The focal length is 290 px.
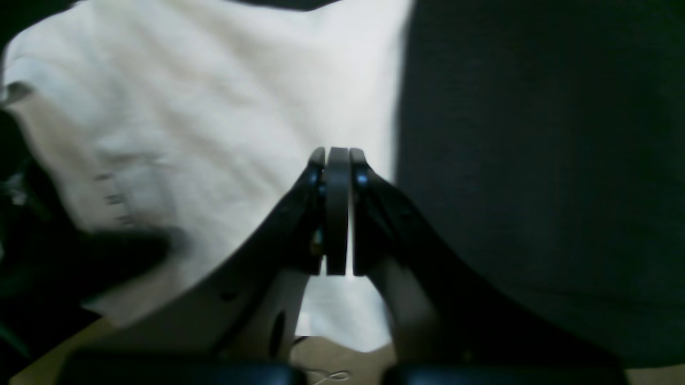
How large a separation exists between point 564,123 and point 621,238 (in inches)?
3.35

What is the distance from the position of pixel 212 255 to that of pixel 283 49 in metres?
0.154

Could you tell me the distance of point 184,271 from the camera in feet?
0.747

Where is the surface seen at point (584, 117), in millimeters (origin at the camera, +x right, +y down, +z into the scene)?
(144, -45, 173)

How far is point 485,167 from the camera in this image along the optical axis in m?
0.187

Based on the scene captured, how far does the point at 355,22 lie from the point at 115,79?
0.540 feet

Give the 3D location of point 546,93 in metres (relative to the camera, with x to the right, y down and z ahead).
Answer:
(0.121, -0.059, 0.173)

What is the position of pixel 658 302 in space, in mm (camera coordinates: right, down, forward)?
(212, 74, 193)

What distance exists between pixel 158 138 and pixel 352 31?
150 millimetres

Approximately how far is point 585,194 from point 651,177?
0.037 meters

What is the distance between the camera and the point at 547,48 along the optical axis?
168 millimetres

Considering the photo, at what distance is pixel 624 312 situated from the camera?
0.647 ft

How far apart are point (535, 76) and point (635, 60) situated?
53 mm

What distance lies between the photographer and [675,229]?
181 millimetres

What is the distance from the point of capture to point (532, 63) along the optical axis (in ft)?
0.559

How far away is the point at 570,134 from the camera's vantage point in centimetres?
17.6

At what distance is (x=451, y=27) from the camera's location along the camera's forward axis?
0.564 feet

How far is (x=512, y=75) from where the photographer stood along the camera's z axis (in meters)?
0.173
